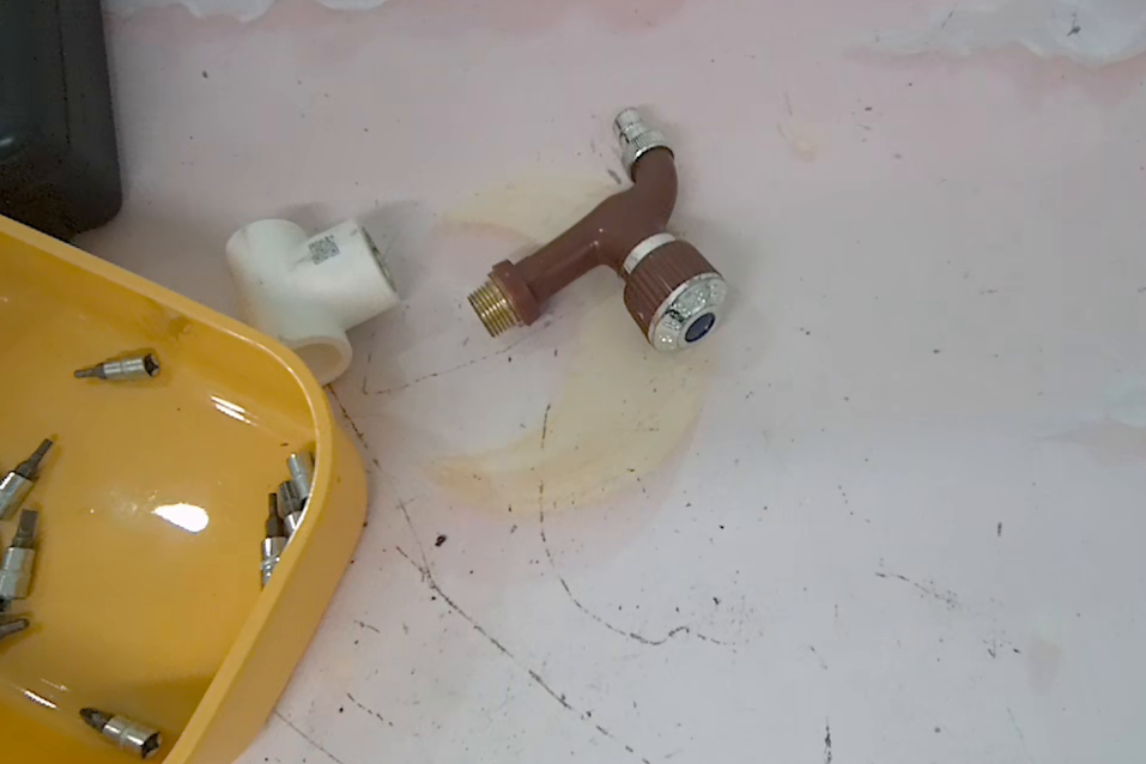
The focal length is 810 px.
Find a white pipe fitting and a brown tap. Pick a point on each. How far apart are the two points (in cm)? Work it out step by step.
White pipe fitting: pixel (315, 286), depth ≈ 32.2 cm
Brown tap: pixel (674, 292), depth ≈ 31.3 cm
Difference across the image ≈ 14.4 cm
Depth difference = 32.2 - 31.3 = 0.9 cm
Total distance = sqrt(difference across the image^2 + depth difference^2) = sqrt(14.4^2 + 0.9^2) = 14.4 cm
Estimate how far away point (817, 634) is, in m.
0.310
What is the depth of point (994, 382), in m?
0.337
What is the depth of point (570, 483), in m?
0.330
